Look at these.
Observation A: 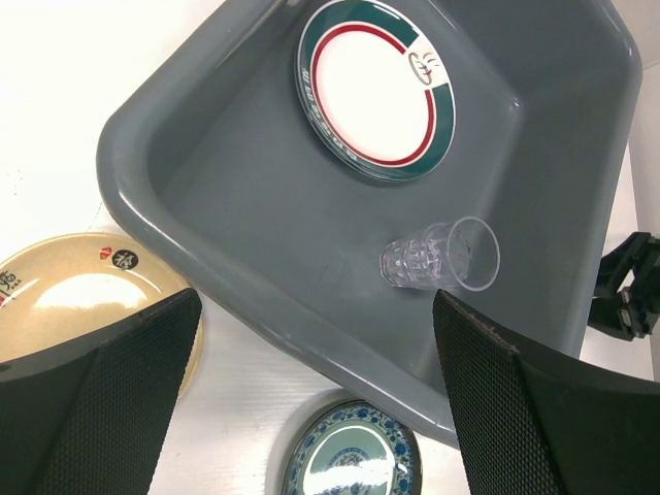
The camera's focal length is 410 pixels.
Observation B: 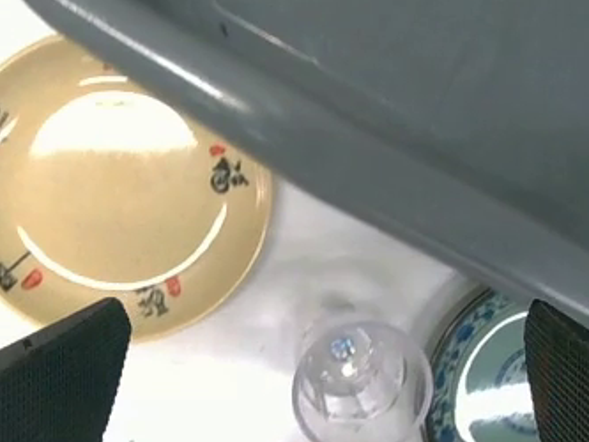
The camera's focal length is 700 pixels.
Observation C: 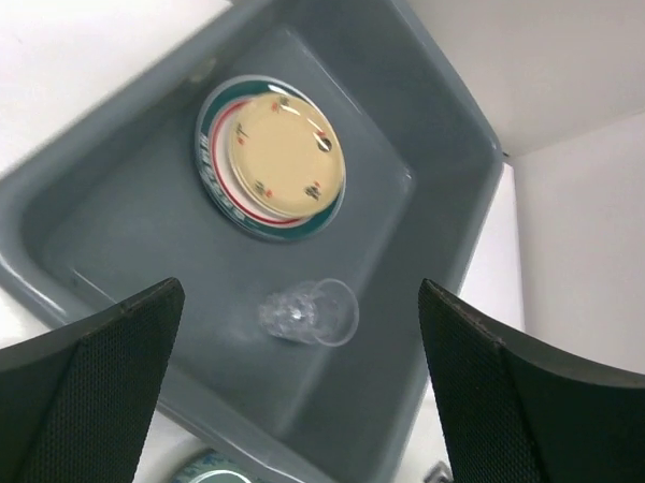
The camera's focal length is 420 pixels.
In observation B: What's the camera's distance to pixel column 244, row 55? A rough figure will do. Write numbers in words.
Thirty-five centimetres
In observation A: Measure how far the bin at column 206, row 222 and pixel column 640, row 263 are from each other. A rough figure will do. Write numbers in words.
Forty-nine centimetres
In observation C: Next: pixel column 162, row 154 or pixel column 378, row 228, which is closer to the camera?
Pixel column 162, row 154
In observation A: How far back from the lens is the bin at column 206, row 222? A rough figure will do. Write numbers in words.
Thirty-four centimetres
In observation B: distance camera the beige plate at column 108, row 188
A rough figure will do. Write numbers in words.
Thirty-five centimetres
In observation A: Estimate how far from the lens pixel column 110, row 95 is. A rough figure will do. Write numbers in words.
Thirty-two centimetres
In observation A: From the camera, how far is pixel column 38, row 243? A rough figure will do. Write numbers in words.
Twenty-seven centimetres
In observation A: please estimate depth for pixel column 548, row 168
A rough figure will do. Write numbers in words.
Forty-eight centimetres
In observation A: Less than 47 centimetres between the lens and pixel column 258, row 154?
Yes
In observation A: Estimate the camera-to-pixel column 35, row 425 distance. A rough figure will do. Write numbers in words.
Seven centimetres
